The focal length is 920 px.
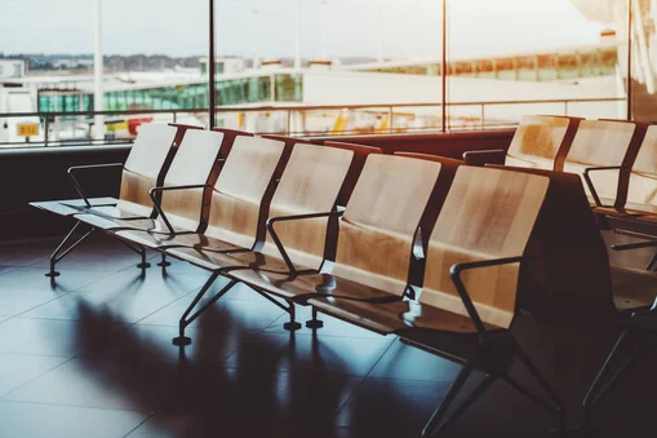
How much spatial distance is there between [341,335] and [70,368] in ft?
4.17

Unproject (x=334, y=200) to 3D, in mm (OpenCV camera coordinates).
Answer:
(29, -81, 4109)

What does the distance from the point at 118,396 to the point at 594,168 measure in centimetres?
332

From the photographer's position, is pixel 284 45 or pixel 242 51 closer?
pixel 242 51

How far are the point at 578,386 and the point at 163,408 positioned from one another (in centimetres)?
165

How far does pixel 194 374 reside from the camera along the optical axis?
3.89 metres

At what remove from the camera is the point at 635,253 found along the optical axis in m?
6.53

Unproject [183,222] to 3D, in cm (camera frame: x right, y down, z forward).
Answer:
(-82, 2, 525)

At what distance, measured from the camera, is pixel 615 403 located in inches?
137

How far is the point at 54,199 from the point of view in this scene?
7450 mm

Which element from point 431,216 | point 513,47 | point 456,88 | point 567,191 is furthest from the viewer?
point 513,47

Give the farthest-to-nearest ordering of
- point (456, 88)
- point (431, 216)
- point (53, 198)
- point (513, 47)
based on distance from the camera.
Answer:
1. point (513, 47)
2. point (456, 88)
3. point (53, 198)
4. point (431, 216)

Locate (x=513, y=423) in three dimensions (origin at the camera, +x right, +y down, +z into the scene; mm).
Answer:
(663, 733, 3298)

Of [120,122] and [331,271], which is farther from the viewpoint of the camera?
[120,122]

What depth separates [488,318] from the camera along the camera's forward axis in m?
3.23

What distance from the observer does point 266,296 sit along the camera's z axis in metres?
4.57

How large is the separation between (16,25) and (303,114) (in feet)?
9.48

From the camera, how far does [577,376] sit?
3827 mm

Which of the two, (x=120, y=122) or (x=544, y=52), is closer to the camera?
(x=120, y=122)

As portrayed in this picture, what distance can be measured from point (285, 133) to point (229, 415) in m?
6.14

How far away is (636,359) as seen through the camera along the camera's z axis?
322 centimetres

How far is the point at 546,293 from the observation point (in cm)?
340

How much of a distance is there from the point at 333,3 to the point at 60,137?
13.6ft
